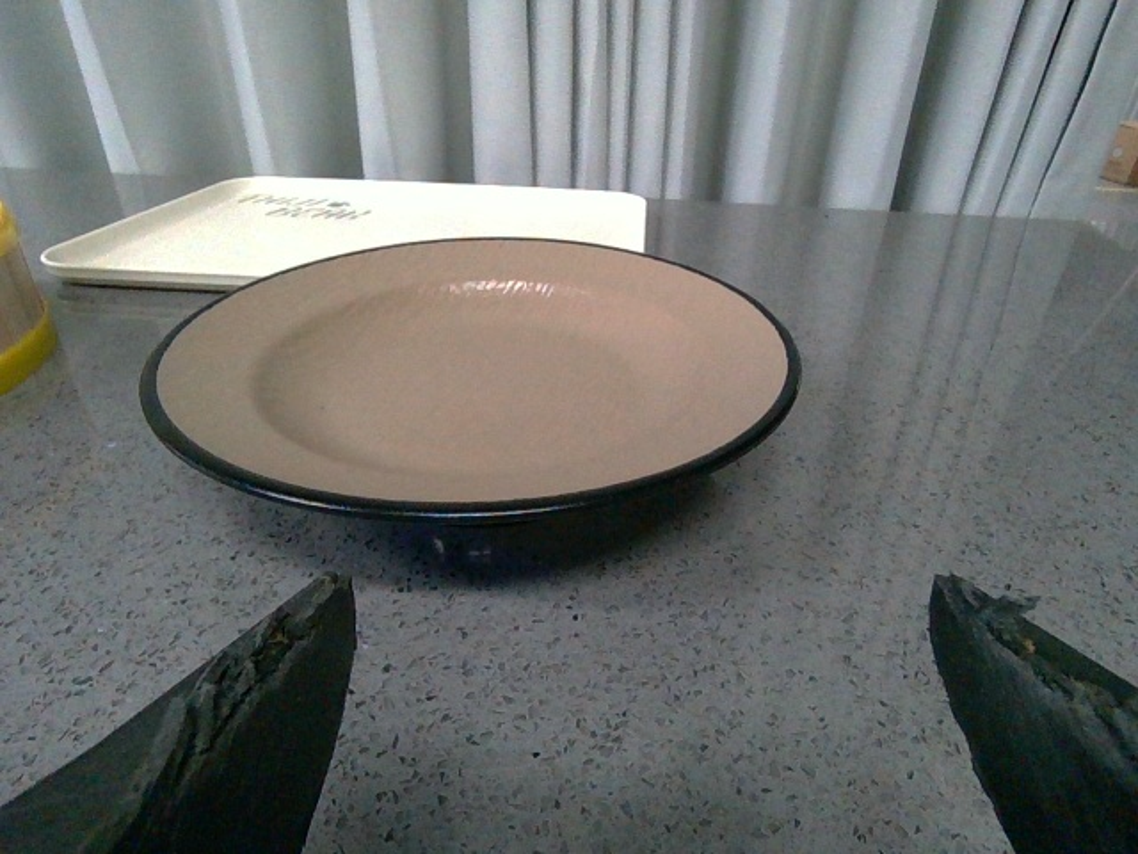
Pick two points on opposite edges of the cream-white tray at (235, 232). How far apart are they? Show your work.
True size ≈ 44.2 cm
Edge pixels: (44, 251), (635, 195)
Apparent size = √((635 - 44)² + (251 - 195)²) = 594 px
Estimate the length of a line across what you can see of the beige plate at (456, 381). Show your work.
True size ≈ 20.6 cm
Edge pixels: (143, 379), (797, 379)
Apparent size = 797 - 143 = 654 px
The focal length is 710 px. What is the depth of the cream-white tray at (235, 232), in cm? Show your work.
Depth = focal length · true size / apparent size = 710 · 44.2 / 594 = 52.8 cm
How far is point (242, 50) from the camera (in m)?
0.635
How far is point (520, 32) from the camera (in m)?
0.614
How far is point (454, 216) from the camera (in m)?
0.605
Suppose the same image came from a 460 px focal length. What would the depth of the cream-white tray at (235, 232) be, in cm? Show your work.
Depth = focal length · true size / apparent size = 460 · 44.2 / 594 = 34.2 cm
